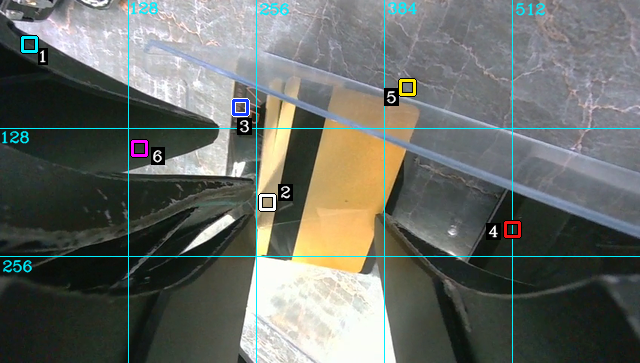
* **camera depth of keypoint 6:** 5.3 inches
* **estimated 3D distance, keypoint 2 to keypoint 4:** 4.1 inches
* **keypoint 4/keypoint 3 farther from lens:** keypoint 3
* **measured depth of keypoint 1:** 3.5 inches
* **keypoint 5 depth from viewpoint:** 5.4 inches
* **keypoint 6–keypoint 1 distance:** 2.0 inches
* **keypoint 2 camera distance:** 6.0 inches
